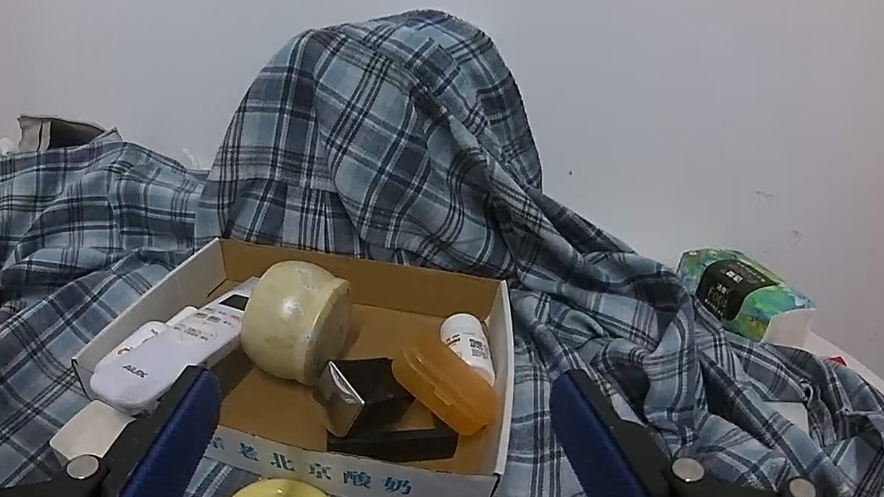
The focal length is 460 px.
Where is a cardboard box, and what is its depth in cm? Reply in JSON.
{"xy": [353, 476], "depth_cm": 19.5}
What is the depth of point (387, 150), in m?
0.330
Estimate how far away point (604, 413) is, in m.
0.087
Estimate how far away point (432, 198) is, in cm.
33.7
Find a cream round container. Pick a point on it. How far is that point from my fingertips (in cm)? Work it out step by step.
Where the fingertips would meet: pixel (384, 374), depth ≈ 12.9 cm
Cream round container: pixel (297, 322), depth ≈ 25.2 cm
Ahead = object depth − fingertip depth = 25.2 − 12.9 = 12.3 cm
Right of the fingertips ≈ -4.7 cm
Down from the fingertips ≈ 0.5 cm
Distance = √(ahead² + right² + down²) = √(12.3² + (-4.7)² + 0.5²) = 13.2 cm
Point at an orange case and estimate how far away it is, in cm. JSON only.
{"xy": [448, 381], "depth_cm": 22.8}
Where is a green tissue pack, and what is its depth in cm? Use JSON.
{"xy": [743, 292], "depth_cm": 31.6}
